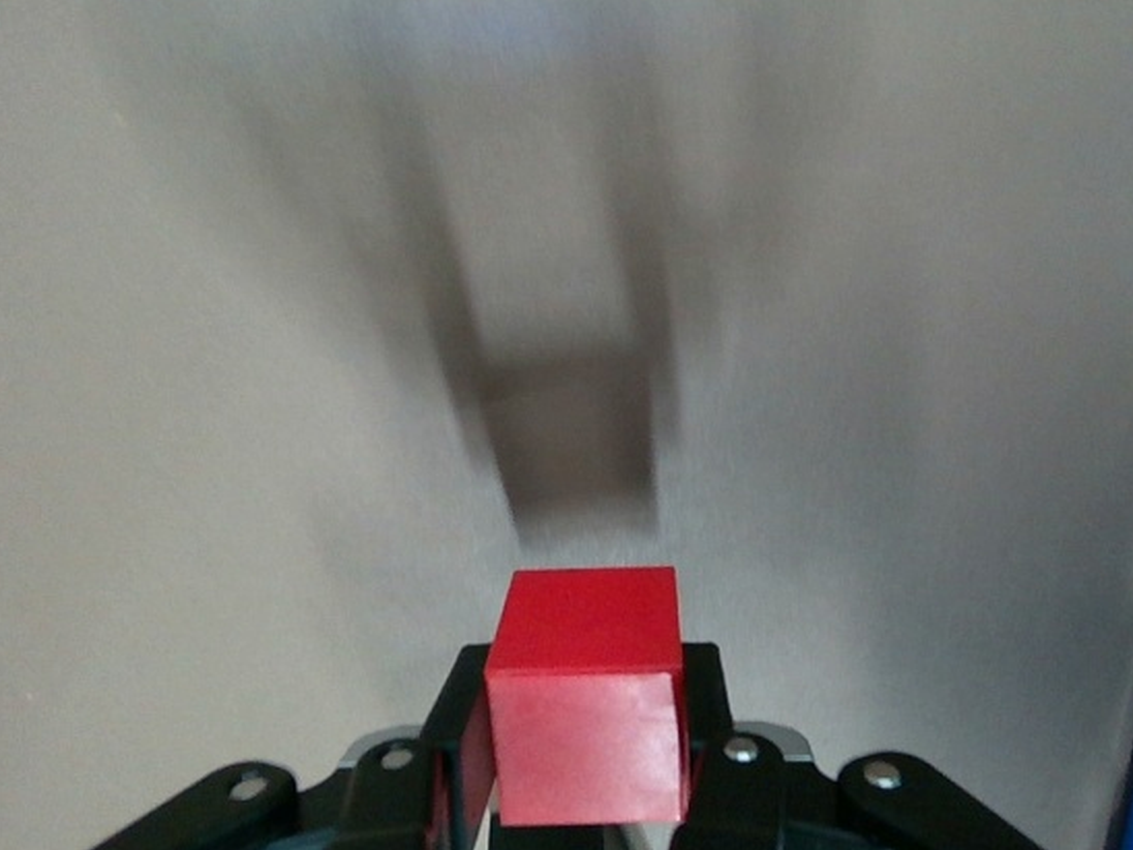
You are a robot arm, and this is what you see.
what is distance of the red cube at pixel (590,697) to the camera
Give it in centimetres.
It's roughly 13.9 cm from the lens.

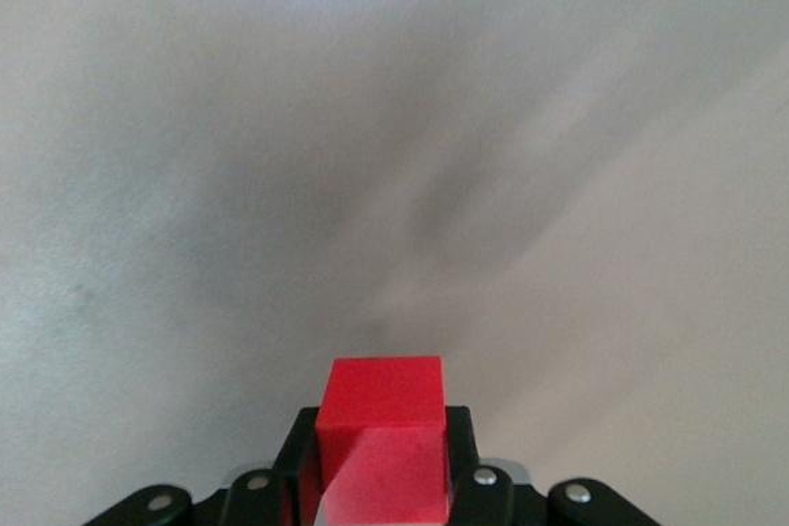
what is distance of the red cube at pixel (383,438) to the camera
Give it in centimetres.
It's roughly 14.0 cm from the lens.

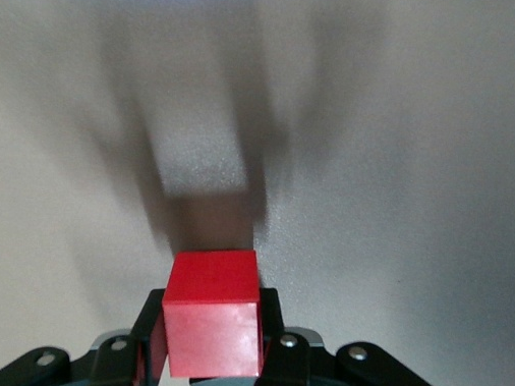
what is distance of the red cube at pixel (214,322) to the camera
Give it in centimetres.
It's roughly 13.7 cm from the lens.

